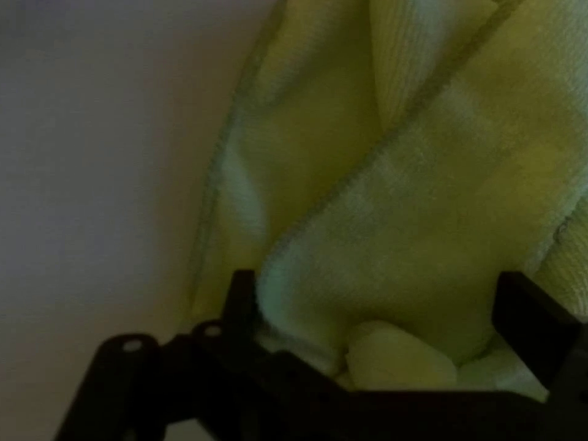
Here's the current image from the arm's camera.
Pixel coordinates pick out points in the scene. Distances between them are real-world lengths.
Euclidean distance the spot at pixel <293, 237> to the spot at pixel <454, 199> ... 58 mm
sensor-to-spot at pixel <520, 149> distance ... 155 mm
estimated depth of the spot at pixel <454, 199> ... 158 mm
the spot at pixel <261, 179> z distance from camera ... 167 mm
